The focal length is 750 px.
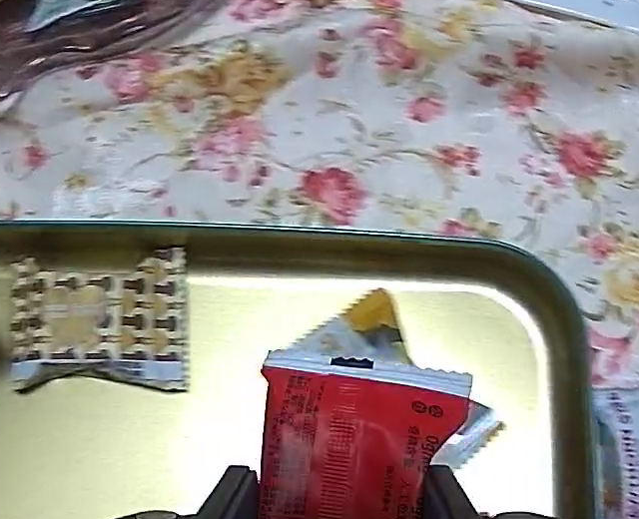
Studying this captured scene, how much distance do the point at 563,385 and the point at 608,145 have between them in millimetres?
110

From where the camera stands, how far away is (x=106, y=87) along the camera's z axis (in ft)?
0.94

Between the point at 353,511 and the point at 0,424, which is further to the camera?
the point at 0,424

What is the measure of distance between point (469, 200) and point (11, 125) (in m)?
0.19

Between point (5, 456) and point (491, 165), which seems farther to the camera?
point (491, 165)

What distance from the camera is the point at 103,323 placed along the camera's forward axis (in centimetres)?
25.5

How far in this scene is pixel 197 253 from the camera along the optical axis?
0.28 metres

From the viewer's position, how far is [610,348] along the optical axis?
0.27m

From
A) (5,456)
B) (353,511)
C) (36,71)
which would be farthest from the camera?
(36,71)

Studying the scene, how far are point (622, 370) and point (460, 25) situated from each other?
0.15m

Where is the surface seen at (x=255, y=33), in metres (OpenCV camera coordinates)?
(-0.026, -0.092, 0.293)

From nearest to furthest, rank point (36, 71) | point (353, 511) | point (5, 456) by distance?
1. point (353, 511)
2. point (5, 456)
3. point (36, 71)

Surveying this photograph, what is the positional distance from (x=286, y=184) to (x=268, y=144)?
1.9 centimetres

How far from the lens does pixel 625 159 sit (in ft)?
0.98

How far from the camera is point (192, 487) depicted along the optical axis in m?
0.25

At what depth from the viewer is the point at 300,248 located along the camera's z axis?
27.0 centimetres

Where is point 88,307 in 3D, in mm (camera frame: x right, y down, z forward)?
(-83, 17, 257)

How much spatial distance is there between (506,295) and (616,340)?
0.05m

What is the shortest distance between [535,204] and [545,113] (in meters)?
0.04

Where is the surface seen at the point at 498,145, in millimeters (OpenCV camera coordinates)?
(74, -48, 301)

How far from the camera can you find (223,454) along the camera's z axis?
25.7 centimetres

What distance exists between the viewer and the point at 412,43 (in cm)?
29.4

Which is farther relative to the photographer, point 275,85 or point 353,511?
point 275,85
